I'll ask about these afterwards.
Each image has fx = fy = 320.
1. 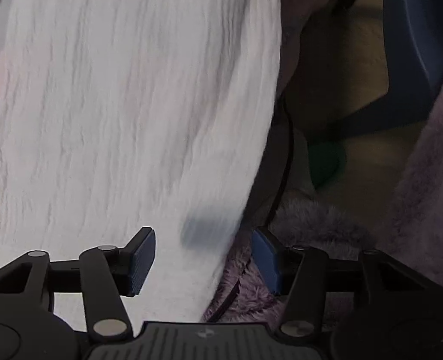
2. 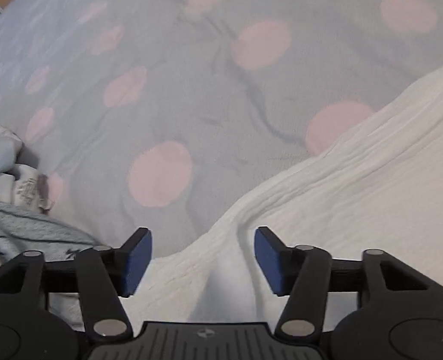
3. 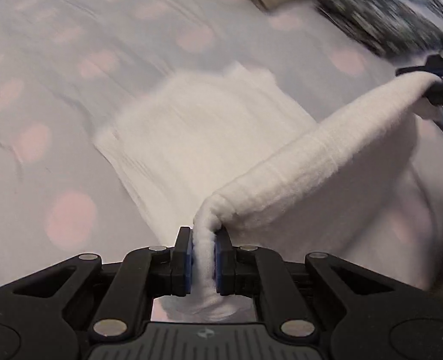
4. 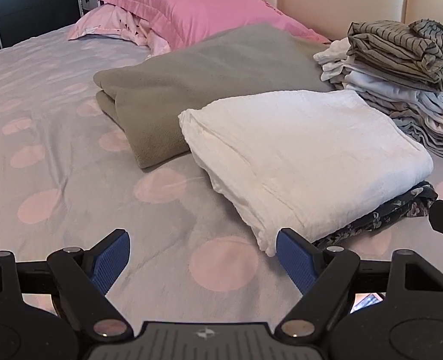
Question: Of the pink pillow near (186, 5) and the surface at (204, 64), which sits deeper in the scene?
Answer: pink pillow near (186, 5)

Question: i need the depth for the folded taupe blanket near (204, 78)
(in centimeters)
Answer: 55.2

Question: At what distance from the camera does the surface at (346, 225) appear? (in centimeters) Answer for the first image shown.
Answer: 18.3

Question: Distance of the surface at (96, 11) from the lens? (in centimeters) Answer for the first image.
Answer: 20.3

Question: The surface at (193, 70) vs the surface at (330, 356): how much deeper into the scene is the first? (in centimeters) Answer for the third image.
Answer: 42.8

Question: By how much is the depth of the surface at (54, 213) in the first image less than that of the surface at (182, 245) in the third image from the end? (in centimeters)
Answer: 4.9

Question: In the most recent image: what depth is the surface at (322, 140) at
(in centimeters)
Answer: 37.5

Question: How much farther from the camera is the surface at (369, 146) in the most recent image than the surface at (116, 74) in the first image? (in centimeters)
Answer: 16.9

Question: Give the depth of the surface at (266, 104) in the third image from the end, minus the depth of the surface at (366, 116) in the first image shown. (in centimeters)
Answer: -10.5

